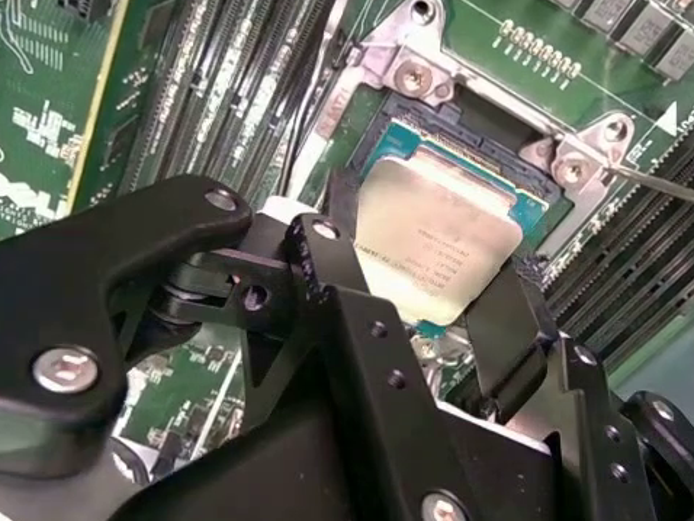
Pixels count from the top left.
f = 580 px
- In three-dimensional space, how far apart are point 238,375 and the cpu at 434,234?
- 0.095 meters
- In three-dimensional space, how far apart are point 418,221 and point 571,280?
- 0.054 meters
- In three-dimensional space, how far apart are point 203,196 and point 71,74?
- 0.070 meters
